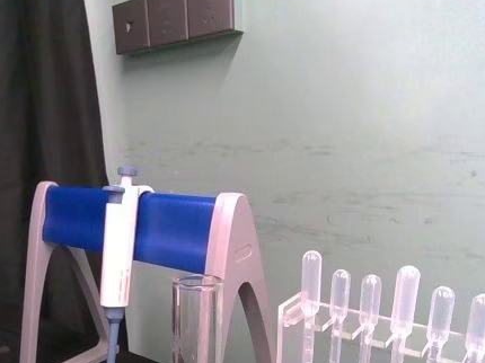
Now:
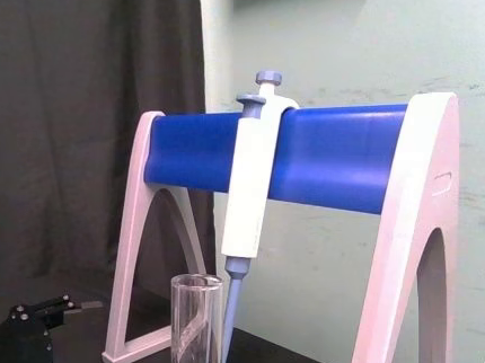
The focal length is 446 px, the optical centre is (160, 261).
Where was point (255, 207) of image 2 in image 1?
[122, 271]
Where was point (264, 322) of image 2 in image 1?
[169, 341]
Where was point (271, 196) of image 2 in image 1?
[136, 259]
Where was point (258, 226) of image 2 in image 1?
[127, 282]
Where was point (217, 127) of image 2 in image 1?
[96, 201]
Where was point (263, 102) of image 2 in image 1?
[122, 191]
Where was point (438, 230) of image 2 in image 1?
[246, 283]
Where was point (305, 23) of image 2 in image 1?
[181, 88]
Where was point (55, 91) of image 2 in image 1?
out of view
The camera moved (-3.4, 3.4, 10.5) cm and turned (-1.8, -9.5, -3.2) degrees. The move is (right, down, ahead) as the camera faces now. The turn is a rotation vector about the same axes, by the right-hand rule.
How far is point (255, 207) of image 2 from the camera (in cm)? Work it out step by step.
Same point in image 1: (122, 271)
Lens distortion: small
Corrected for the turn = (122, 271) rotated by (1.8, 9.5, 3.2) degrees = (196, 257)
Disparity in x = 196 − 255 = -59 px
Pixels from centre = 196 − 160 = 36 px
Depth = (focal length × move right − pixels from centre × move ahead) ÷ disparity = (446 × (-3.4) − 36 × 10.5) ÷ (-59) = (-1516.4 − 378) ÷ (-59) = -1894.4 ÷ (-59) = 32.1 cm
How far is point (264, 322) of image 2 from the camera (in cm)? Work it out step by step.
Same point in image 1: (169, 341)
Lens distortion: small
Corrected for the turn = (169, 341) rotated by (1.8, 9.5, 3.2) degrees = (239, 330)
Disparity in x = 239 − 264 = -25 px
Pixels from centre = 239 − 160 = 79 px
Depth = (focal length × move right − pixels from centre × move ahead) ÷ disparity = (446 × (-3.4) − 79 × 10.5) ÷ (-25) = (-1516.4 − 829.5) ÷ (-25) = -2345.9 ÷ (-25) = 93.8 cm
